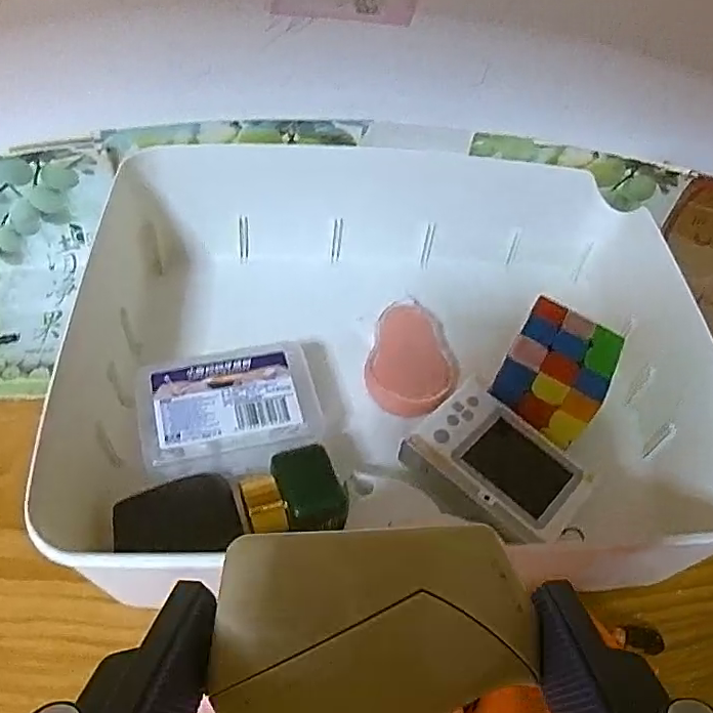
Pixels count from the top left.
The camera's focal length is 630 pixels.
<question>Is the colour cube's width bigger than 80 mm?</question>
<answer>No.</answer>
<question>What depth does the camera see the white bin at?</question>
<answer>About 376 mm.</answer>
